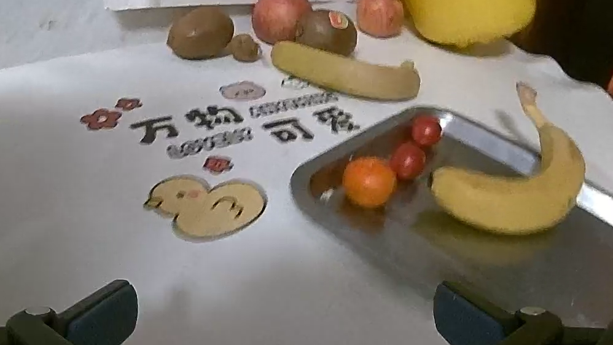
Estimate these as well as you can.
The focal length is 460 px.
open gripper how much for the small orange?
About 3.3 cm

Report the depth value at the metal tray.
About 25.8 cm

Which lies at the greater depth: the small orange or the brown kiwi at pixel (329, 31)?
The brown kiwi

